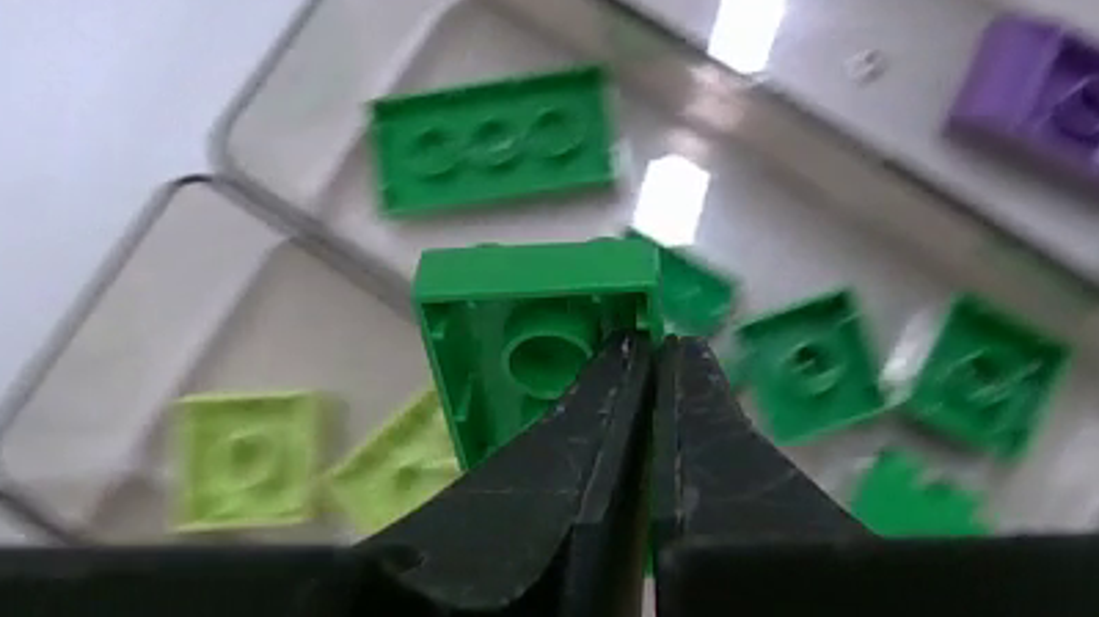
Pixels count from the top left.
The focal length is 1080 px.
**For someone facing the camera, would it be right to tell them the purple brick at [1050, 95] is on their right compared to the green block at [530, 136]? Answer in JSON.**
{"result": "no"}

**From the camera's view, which of the two is not the rightmost: the green block at [530, 136] or the purple brick at [1050, 95]? Answer in JSON.**
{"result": "the green block"}

